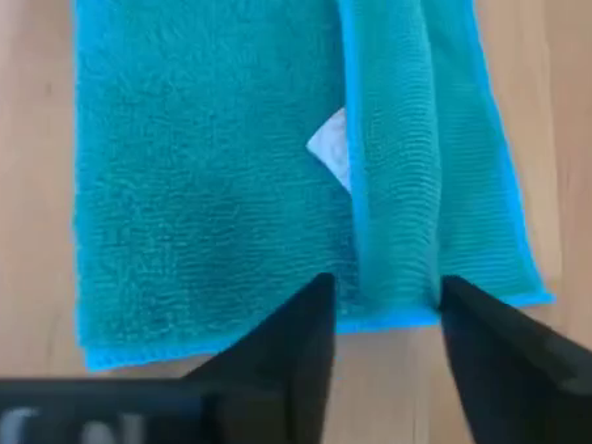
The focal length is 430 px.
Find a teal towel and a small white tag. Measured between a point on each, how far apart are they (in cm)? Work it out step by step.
Teal towel: at (218, 216), depth ≈ 12.4 cm
Small white tag: at (328, 143), depth ≈ 13.2 cm
Offset in the image plane ≈ 3.9 cm
Depth offset = 13.2 - 12.4 = 0.8 cm
Total distance = √(offset in the image plane² + depth offset²) = √(3.9² + 0.8²) = 4.0 cm
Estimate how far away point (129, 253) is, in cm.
11.9
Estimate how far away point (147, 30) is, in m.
0.134
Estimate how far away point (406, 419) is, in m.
0.128
